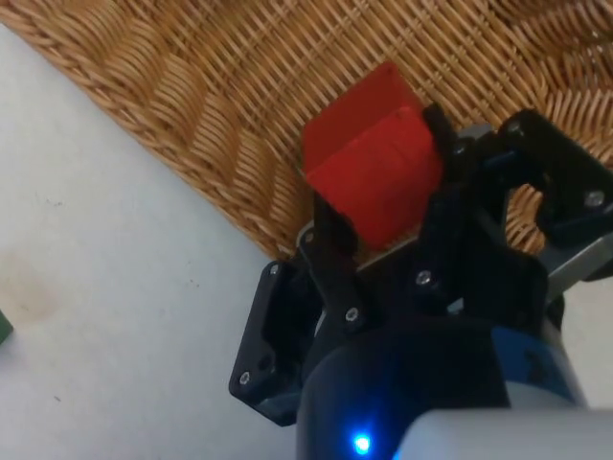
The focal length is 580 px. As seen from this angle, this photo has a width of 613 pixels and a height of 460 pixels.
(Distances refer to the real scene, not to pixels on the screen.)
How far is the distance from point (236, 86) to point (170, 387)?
7.99 inches

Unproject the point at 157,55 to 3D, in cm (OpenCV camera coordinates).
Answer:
(-7.0, -8.7, 27.4)

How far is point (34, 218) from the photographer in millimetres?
334

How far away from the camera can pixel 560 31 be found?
275 mm

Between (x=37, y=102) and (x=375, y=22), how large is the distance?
17.9 centimetres

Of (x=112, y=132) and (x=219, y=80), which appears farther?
(x=112, y=132)

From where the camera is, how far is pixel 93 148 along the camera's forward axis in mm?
318

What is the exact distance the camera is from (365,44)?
0.944 ft

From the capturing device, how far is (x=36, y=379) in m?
0.38

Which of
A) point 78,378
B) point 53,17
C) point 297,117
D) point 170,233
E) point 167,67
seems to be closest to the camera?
point 53,17

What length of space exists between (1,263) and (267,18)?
0.688 feet

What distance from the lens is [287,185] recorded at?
0.984 feet

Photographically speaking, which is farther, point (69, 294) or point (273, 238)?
point (69, 294)

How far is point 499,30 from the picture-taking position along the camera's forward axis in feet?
0.95

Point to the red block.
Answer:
[374, 165]

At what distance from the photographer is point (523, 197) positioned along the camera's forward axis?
0.984ft

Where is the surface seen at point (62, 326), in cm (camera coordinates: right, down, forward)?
(-15.2, 5.3, 36.3)

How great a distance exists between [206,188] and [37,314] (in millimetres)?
169
